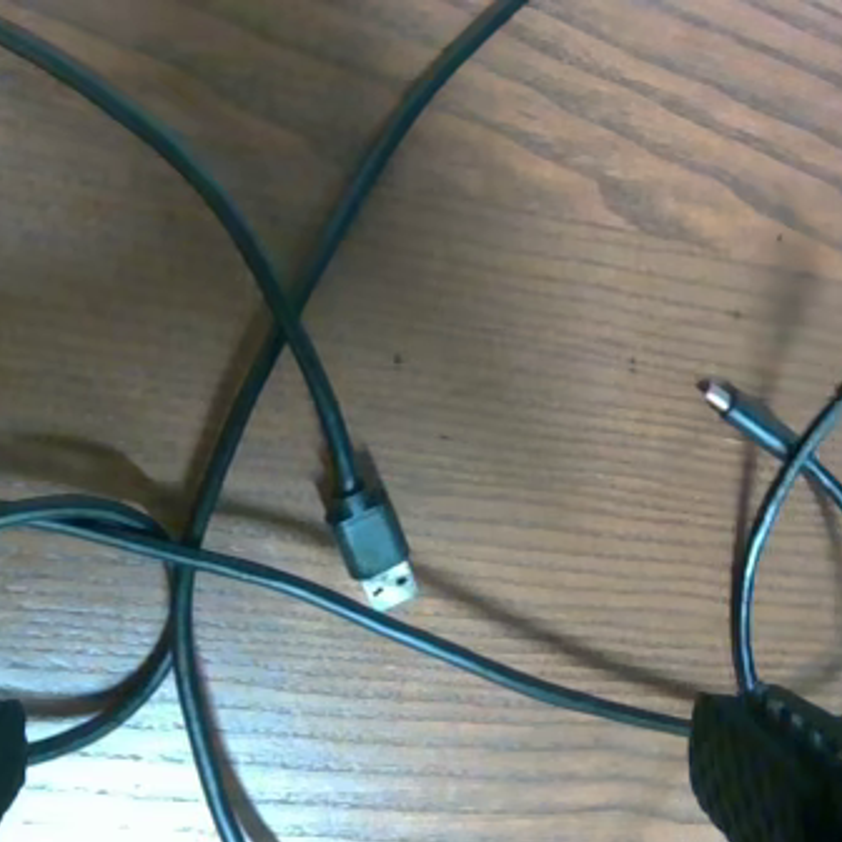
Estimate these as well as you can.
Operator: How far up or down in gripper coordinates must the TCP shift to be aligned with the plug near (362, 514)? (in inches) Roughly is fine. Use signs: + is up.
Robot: -1
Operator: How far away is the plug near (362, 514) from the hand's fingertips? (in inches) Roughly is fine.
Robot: 4
